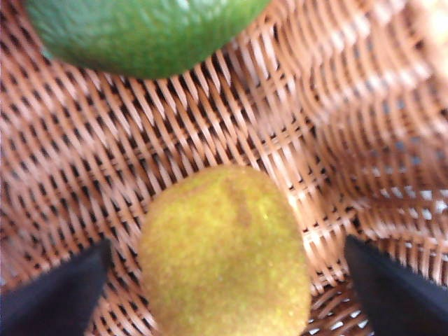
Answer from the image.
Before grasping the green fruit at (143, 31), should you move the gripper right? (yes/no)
no
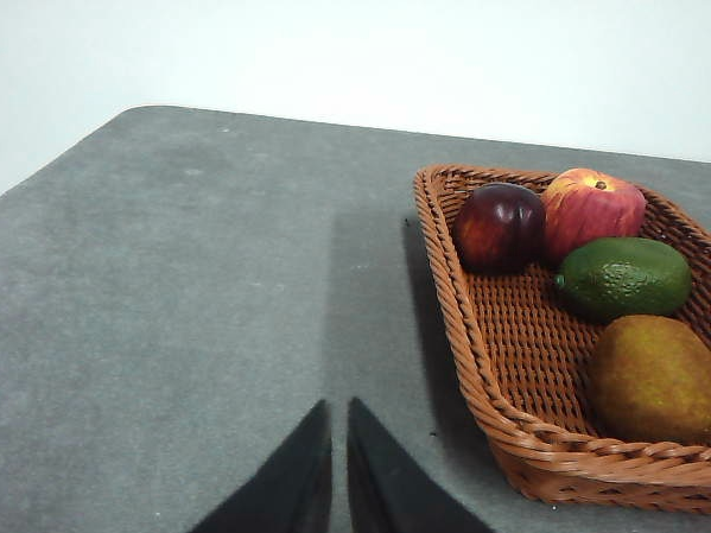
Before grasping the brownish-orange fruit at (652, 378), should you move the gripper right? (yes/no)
yes
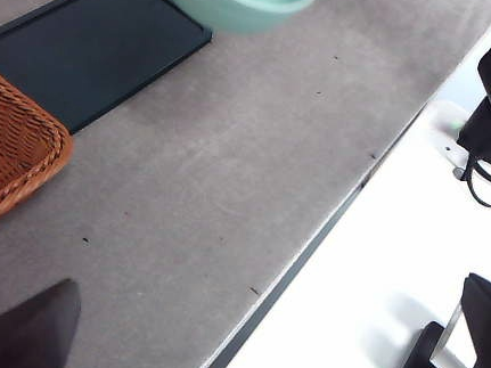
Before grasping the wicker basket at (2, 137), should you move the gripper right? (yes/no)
no
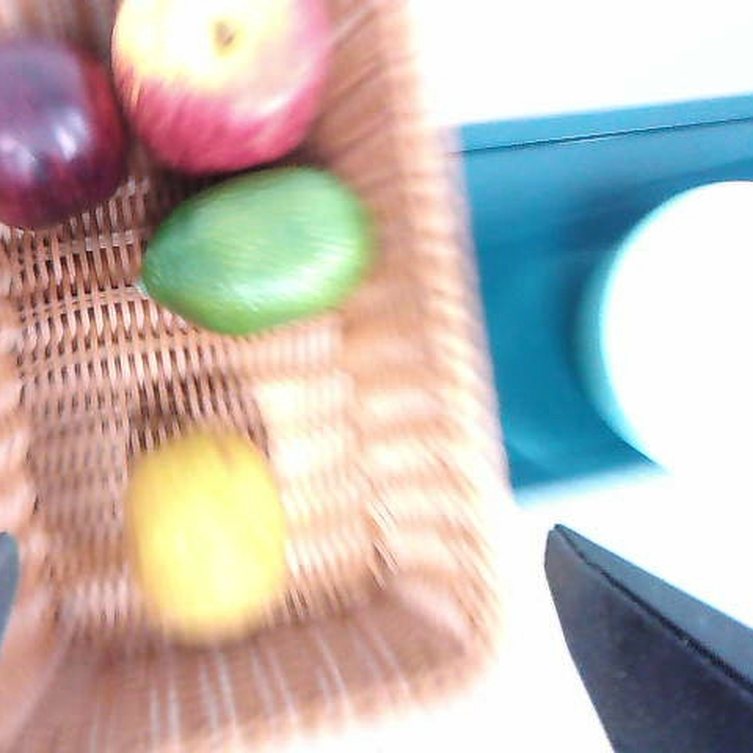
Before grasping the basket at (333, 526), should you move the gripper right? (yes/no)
yes
